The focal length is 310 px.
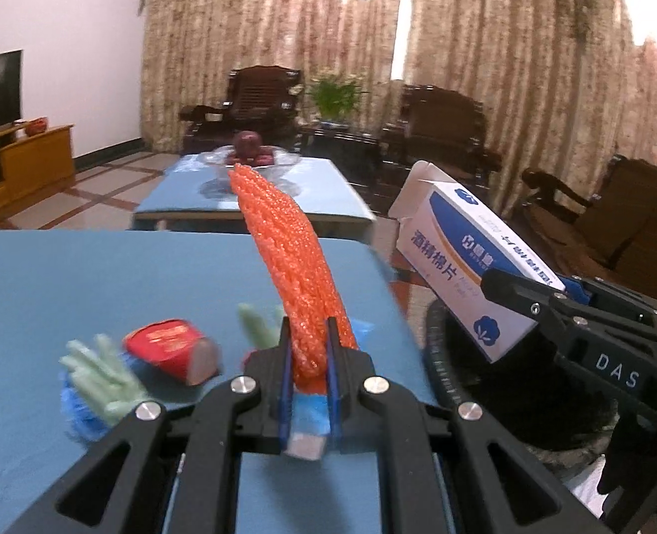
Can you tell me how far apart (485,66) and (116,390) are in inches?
120.03

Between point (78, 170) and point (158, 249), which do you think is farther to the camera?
point (78, 170)

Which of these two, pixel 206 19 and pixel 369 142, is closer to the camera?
pixel 369 142

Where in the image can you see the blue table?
(33, 285)

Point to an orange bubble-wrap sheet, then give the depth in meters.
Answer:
(292,266), 0.131 meters

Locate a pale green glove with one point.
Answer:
[103,380]

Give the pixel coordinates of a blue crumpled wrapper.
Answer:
(78, 405)

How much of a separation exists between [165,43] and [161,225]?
352.8 centimetres

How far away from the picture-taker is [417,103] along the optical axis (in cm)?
224.9

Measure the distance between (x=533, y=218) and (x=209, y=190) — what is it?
1629 millimetres

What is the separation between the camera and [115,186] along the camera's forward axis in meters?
2.110

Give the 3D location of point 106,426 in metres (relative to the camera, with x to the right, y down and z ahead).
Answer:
(-0.187, 0.141, 0.186)

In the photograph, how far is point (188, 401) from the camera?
26.0cm

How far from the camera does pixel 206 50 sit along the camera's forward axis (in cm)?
251.8

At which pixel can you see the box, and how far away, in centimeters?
(467, 261), 15.7 centimeters

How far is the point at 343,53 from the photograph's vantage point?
2.265m

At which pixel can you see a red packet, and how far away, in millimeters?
[173,355], 248 millimeters

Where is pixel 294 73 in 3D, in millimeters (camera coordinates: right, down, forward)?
(-279, -1736, 2346)

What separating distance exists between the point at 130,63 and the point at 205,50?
42.34 inches

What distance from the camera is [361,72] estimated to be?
7.623ft

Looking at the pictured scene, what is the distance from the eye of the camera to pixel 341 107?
203.8cm

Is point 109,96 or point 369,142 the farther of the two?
point 109,96

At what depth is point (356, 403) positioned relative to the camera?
77mm
